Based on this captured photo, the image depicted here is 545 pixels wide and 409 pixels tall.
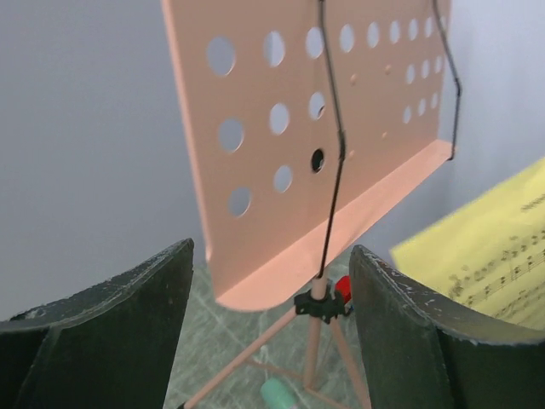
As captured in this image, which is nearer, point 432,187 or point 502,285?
point 502,285

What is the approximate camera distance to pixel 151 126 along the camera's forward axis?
0.70 meters

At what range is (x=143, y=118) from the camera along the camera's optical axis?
68.2 centimetres

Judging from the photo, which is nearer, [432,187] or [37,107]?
[37,107]

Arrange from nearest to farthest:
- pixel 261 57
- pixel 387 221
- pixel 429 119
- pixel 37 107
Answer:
pixel 261 57, pixel 429 119, pixel 37 107, pixel 387 221

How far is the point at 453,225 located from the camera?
7.11 inches

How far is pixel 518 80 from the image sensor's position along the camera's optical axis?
631 millimetres

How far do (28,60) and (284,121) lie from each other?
1.469 feet

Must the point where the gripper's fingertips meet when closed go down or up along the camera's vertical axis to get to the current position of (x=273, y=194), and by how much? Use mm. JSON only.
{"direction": "up", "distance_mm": 25}

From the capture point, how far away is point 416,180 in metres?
0.39

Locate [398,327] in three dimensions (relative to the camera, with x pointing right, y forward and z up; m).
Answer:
(0.029, 0.083, -0.028)

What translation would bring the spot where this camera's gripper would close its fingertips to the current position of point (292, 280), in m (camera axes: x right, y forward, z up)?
(0.015, 0.108, -0.035)

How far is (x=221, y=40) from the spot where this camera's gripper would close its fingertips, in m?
0.12

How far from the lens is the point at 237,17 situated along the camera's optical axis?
0.663 ft

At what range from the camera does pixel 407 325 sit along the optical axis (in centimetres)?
7.8

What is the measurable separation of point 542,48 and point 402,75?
0.41 m

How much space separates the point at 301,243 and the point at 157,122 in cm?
51.5

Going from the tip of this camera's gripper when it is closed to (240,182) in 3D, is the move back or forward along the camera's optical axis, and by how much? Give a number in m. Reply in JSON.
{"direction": "forward", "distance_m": 0.084}

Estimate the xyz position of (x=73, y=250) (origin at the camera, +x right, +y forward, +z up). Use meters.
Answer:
(-0.344, 0.644, -0.080)

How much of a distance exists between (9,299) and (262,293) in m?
0.53

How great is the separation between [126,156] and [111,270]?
8.86 inches

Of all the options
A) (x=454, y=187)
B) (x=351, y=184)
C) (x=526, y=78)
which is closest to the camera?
(x=351, y=184)

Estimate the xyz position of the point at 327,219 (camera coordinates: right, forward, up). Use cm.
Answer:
(4.9, 32.5, -1.3)

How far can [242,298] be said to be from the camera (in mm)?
243

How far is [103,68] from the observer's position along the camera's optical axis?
59.3 centimetres

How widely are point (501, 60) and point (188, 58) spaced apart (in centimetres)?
65.8

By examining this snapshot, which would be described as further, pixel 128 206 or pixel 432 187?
pixel 432 187
